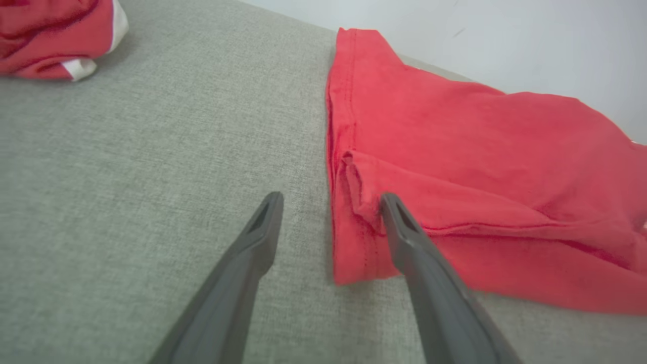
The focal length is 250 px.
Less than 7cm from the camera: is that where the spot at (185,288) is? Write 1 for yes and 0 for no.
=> 0
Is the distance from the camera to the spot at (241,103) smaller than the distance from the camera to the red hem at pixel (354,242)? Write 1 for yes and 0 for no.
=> 0
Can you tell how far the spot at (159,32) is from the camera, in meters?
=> 0.18m
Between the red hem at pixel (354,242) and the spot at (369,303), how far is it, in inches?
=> 1in
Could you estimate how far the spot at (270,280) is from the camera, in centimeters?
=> 11cm
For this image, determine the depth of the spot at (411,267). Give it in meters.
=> 0.08m
